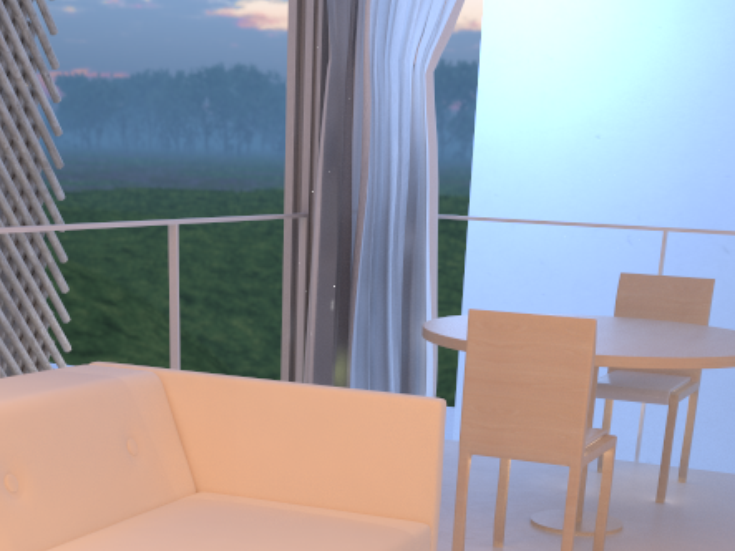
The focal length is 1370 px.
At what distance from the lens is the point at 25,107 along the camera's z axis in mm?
5570

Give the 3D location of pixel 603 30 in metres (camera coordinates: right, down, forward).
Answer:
(1.42, -1.36, 9.33)

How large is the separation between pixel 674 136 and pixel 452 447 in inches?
247

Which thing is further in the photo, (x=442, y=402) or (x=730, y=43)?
(x=730, y=43)

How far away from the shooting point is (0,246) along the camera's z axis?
5.44 m

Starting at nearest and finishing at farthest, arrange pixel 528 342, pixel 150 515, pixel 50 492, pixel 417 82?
pixel 50 492, pixel 150 515, pixel 528 342, pixel 417 82

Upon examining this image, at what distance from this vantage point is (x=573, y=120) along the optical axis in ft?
30.9

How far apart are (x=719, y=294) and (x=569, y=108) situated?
148 cm

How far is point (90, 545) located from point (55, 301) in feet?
13.9

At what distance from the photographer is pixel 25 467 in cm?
150

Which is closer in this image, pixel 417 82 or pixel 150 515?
pixel 150 515

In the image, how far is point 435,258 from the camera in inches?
126

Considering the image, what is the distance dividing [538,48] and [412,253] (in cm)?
650

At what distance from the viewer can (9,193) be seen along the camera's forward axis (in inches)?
209

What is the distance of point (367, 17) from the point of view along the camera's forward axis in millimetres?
3220

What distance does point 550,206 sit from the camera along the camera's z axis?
949 centimetres

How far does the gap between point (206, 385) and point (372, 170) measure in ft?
4.87

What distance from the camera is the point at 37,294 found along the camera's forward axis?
546 centimetres

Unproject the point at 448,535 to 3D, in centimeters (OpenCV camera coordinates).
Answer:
(15, 44, 242)

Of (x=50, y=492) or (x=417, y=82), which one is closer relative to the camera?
(x=50, y=492)

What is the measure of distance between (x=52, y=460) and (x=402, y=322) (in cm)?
169

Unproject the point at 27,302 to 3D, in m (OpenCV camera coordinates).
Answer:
(-1.27, 0.11, 5.38)

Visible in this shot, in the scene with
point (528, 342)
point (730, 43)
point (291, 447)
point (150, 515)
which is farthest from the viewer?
point (730, 43)
